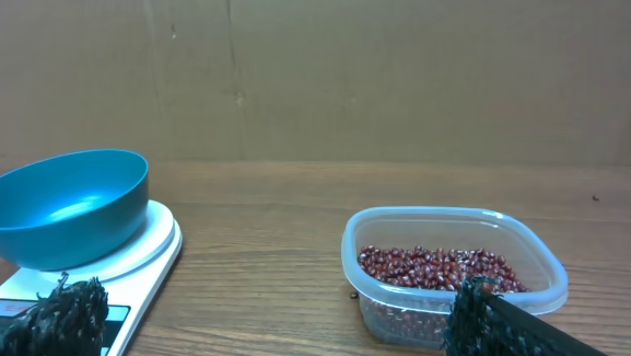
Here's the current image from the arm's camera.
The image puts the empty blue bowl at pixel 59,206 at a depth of 422 mm.
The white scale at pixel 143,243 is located 314 mm from the end effector's fingertips.
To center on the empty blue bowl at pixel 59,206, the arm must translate left.
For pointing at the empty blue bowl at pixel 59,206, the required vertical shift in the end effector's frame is down.
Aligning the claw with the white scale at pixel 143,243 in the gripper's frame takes 146 mm left and 152 mm down.
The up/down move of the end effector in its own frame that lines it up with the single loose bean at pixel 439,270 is 134 mm down.
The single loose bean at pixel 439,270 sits 255 mm from the gripper's fingertips.
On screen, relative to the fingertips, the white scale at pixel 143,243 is higher.
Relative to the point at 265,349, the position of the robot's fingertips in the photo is higher.
